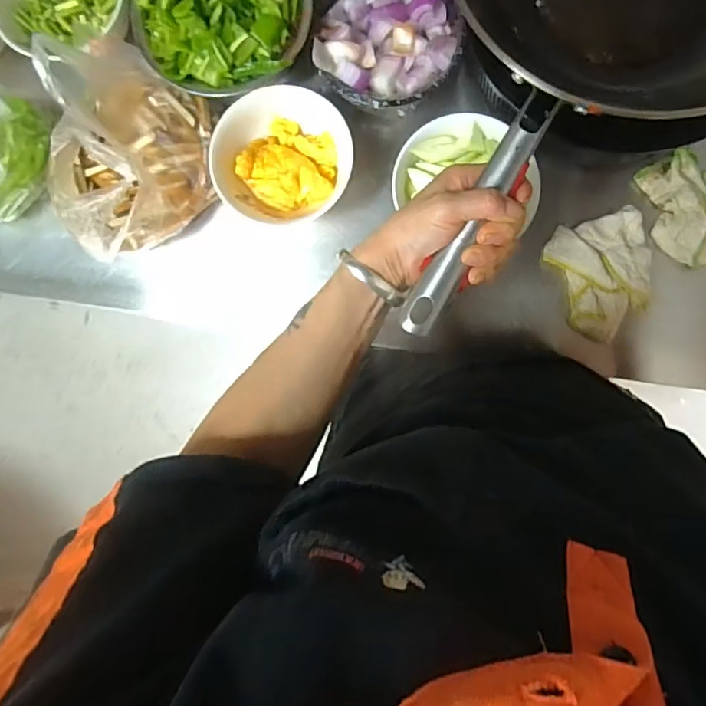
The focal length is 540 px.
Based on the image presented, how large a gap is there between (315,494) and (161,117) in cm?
46.0

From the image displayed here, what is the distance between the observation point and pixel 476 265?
1.187 feet

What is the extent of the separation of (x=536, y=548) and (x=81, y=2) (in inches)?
26.29

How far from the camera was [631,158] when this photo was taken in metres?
0.524

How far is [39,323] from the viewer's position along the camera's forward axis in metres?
1.569

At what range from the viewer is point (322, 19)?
533 millimetres

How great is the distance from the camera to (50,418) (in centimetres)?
160.3

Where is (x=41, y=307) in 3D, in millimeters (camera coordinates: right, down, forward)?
(-813, -142, 1541)

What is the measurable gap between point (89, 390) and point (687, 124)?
1.544 metres

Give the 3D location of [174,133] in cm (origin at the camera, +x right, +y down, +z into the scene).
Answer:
(-18.5, -23.4, 55.6)

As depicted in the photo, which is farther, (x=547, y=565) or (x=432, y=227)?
(x=432, y=227)

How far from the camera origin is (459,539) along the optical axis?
0.231 meters

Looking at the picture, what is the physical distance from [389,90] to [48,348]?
136.2 centimetres

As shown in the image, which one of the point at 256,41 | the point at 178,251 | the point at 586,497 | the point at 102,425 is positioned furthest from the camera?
the point at 102,425

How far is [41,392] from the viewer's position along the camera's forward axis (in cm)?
158.8

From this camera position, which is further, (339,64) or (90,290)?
(90,290)

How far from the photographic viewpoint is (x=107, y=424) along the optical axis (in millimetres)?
1632

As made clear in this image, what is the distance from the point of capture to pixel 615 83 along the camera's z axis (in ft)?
1.371

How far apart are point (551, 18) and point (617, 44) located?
0.066m

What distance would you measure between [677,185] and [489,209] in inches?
12.12

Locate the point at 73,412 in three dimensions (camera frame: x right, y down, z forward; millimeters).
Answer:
(-734, 132, 1608)

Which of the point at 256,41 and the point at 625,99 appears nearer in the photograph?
the point at 625,99

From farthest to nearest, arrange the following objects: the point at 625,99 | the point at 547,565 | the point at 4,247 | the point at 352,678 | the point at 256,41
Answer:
1. the point at 4,247
2. the point at 256,41
3. the point at 625,99
4. the point at 547,565
5. the point at 352,678
